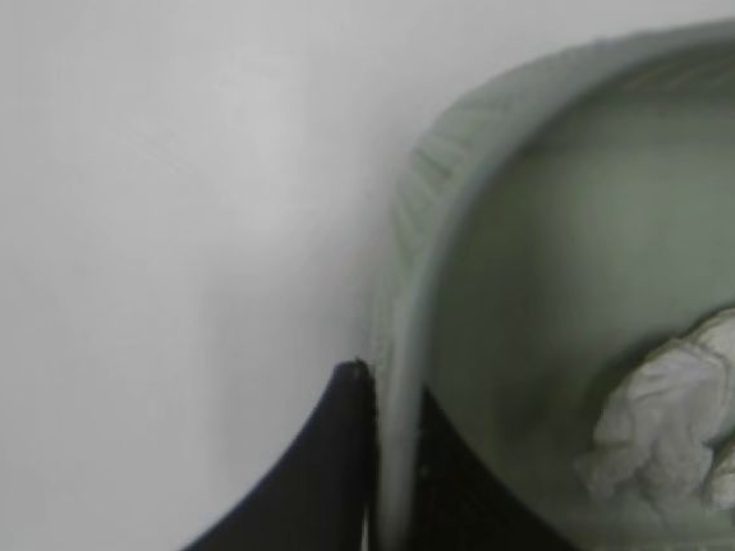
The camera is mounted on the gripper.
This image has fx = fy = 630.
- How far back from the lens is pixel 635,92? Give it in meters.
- Roughly 0.164 m.
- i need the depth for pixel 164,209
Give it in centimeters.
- Maybe 20.5 cm.
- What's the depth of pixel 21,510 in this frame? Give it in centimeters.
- 22.7 cm from the camera.
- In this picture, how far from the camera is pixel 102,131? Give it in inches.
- Depth: 7.8 in.
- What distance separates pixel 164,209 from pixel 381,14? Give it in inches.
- Looks like 3.7 in.
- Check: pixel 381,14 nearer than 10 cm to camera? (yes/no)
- no
